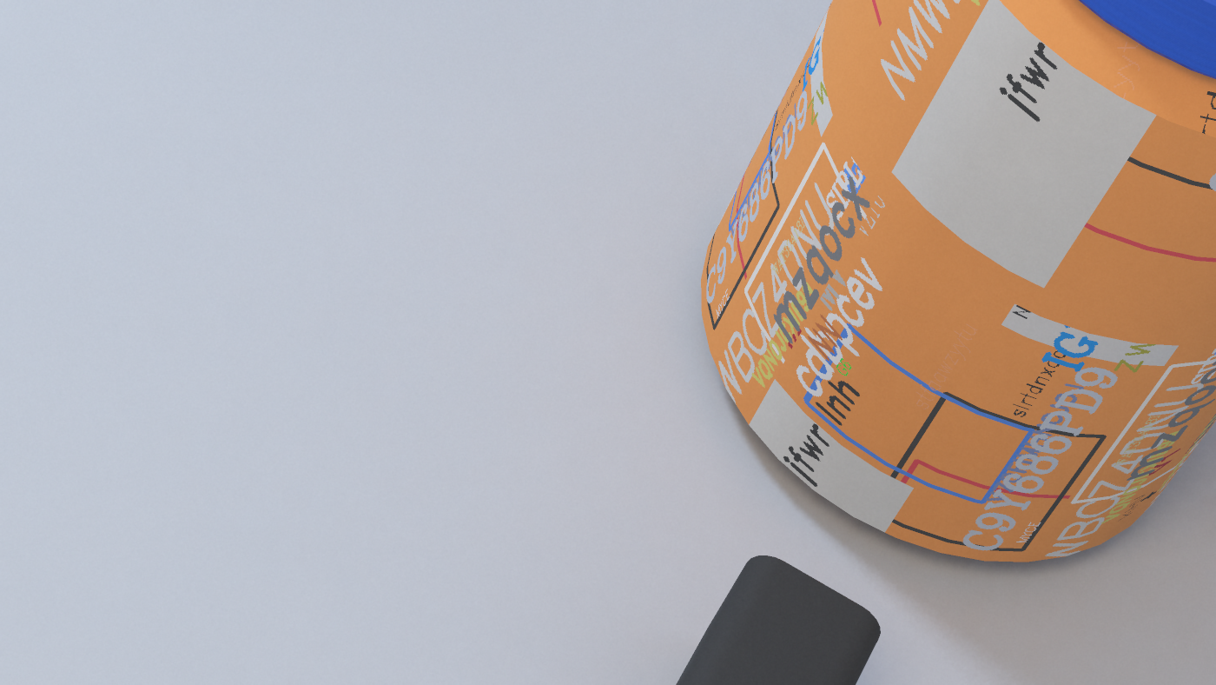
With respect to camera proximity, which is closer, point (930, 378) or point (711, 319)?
point (930, 378)

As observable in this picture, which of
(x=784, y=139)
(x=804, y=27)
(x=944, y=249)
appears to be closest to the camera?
(x=944, y=249)

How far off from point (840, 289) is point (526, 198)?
0.074 m

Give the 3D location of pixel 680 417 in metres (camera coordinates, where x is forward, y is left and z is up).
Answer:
(0.498, -0.012, -0.012)

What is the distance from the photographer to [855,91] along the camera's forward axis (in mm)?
451

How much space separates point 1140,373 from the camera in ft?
1.490

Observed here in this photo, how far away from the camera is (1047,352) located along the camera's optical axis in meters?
0.450

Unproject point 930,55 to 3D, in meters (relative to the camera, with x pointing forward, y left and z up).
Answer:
(0.432, -0.046, 0.041)

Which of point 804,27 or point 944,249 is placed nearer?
point 944,249

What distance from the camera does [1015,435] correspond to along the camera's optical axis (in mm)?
465

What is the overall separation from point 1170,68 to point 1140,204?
0.072 ft

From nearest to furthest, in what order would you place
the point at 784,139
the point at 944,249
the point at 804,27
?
the point at 944,249 → the point at 784,139 → the point at 804,27

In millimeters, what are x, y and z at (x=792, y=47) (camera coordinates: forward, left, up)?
(560, -34, 54)

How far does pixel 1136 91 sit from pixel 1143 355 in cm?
5.3

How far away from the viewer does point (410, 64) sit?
529mm

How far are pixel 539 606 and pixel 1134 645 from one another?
0.332 feet

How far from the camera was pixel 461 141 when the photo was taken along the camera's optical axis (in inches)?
20.52

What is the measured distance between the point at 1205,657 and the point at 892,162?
4.35 inches

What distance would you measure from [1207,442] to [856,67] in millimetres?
120

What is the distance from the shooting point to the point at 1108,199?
42.6 centimetres

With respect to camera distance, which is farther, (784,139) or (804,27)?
(804,27)

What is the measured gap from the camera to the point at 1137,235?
429mm

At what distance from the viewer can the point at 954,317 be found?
0.452 metres
